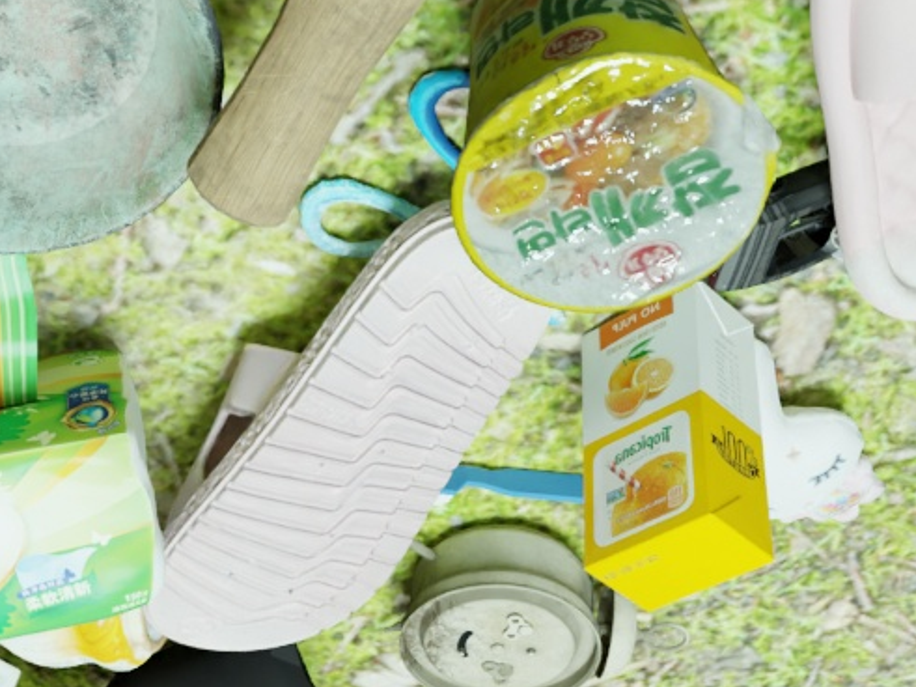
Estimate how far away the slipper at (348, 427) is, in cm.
70.1
